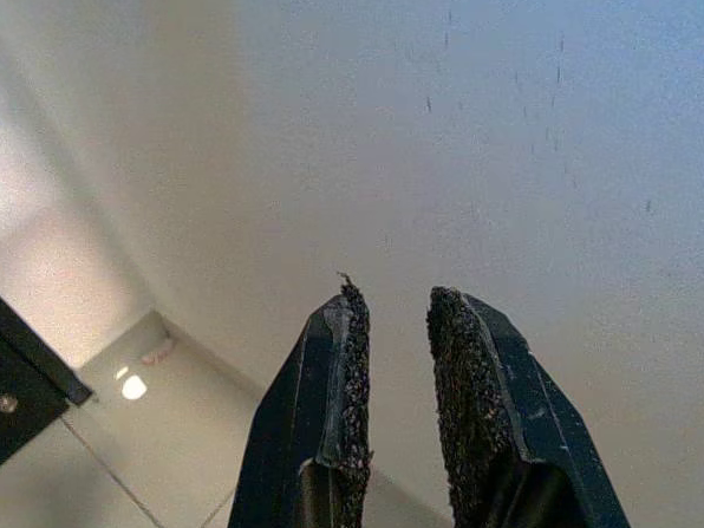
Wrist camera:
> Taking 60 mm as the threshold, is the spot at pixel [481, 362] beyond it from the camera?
Yes.
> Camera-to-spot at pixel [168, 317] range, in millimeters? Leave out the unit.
819
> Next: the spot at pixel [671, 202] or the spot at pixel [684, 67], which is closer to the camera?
spot at pixel [684, 67]
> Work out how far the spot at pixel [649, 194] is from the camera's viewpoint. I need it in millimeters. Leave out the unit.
209
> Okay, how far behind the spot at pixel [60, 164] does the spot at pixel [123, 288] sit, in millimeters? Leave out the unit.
116
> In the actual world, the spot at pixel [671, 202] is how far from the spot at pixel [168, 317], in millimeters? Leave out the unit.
774
